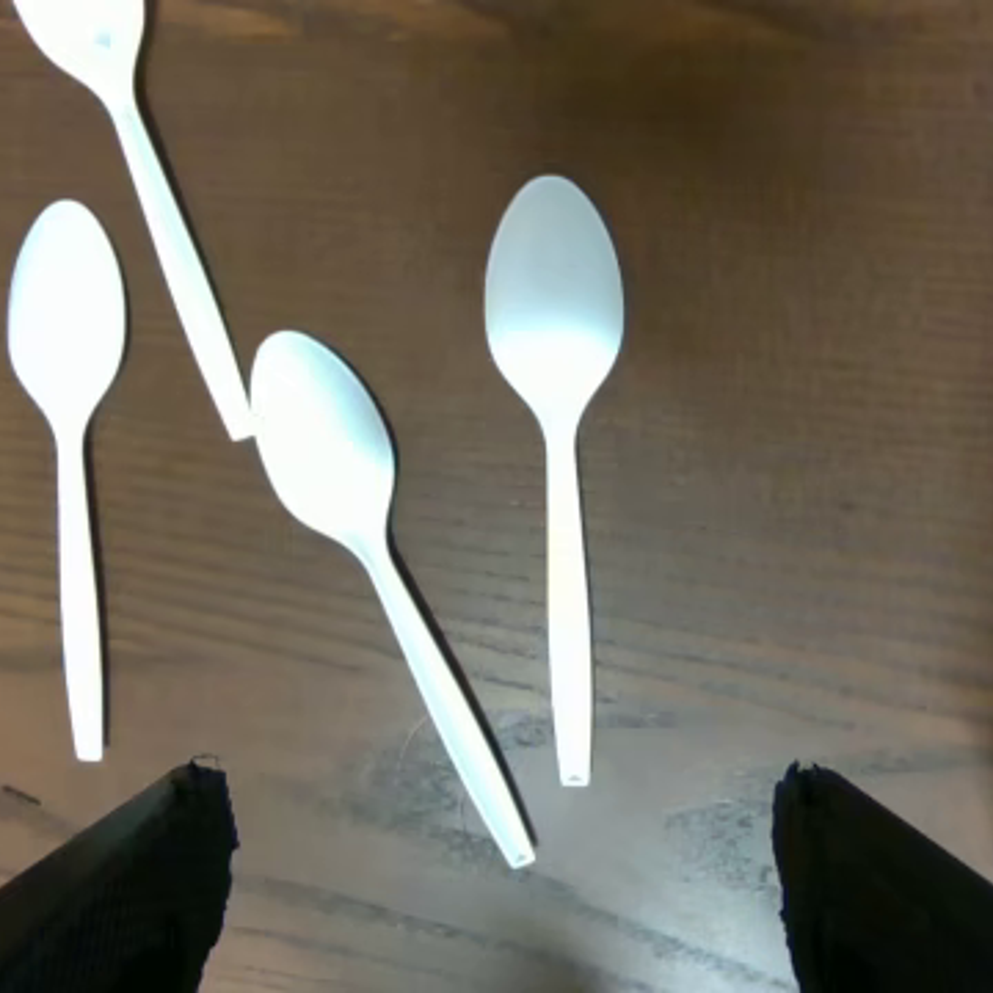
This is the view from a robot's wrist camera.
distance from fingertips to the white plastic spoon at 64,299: 22.8 centimetres
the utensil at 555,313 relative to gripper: 1.8 centimetres right, then 1.0 centimetres up, then 16.9 centimetres forward
